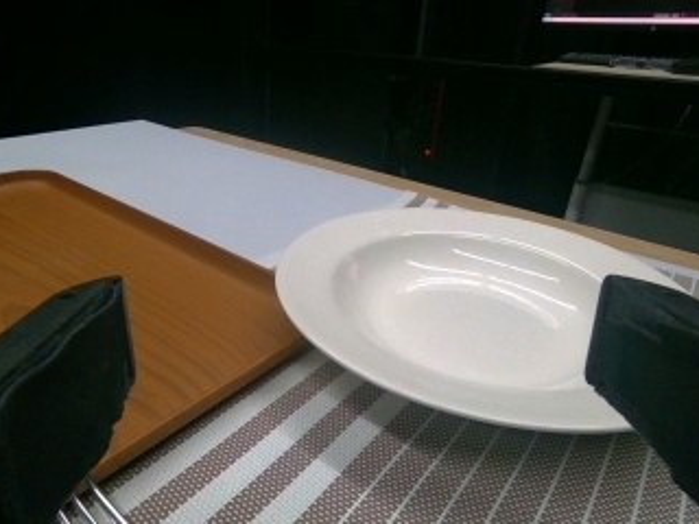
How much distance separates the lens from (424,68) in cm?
127.0

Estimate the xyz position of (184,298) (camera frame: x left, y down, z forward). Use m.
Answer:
(0.099, 0.022, 0.278)

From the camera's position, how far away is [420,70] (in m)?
1.275

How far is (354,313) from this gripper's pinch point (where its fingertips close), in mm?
143

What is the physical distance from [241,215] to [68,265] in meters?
0.148

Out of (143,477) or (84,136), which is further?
(84,136)

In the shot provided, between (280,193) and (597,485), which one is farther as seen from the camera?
(280,193)

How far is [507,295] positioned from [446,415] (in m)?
0.110

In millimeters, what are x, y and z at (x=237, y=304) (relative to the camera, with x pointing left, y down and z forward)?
(67, 25, 276)

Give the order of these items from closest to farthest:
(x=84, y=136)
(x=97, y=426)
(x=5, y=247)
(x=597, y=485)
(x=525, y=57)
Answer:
(x=97, y=426), (x=597, y=485), (x=5, y=247), (x=84, y=136), (x=525, y=57)

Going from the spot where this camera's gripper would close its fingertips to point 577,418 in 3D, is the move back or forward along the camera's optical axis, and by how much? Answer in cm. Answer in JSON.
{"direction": "forward", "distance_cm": 5.7}

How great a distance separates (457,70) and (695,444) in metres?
1.285

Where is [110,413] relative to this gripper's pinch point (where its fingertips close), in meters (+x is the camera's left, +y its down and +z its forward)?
(0.041, 0.019, -0.036)

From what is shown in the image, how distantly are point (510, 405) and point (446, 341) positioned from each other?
7.5 cm

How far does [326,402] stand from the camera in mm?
212

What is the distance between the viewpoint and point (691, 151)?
56.10 inches

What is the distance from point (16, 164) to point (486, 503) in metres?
0.553

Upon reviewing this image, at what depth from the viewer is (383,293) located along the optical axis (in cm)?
29.0

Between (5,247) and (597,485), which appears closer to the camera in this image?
(597,485)

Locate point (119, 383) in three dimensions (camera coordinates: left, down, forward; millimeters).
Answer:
(40, 21, 80)

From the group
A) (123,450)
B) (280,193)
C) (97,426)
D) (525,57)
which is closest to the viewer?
(97,426)

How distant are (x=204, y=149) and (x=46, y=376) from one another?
0.579m

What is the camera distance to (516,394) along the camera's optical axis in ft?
0.634

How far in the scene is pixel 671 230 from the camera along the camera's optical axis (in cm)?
137.3

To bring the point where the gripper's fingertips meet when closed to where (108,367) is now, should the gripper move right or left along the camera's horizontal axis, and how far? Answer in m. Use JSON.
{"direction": "left", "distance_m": 0.041}

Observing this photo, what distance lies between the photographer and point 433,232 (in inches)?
13.00

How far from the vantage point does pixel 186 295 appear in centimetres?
28.0
